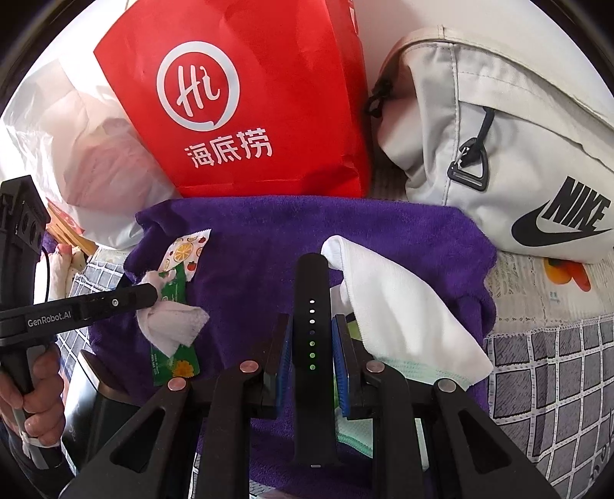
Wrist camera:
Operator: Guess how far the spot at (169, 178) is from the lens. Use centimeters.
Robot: Roughly 24.7 cm.
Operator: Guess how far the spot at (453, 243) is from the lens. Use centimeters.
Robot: Roughly 14.8 cm.
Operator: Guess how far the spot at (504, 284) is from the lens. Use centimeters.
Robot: Roughly 14.7 cm.
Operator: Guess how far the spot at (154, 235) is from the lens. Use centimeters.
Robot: Roughly 24.4 cm.
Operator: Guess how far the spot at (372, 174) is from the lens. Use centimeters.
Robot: Roughly 24.3 cm.
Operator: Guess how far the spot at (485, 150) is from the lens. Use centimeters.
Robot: Roughly 12.2 cm.
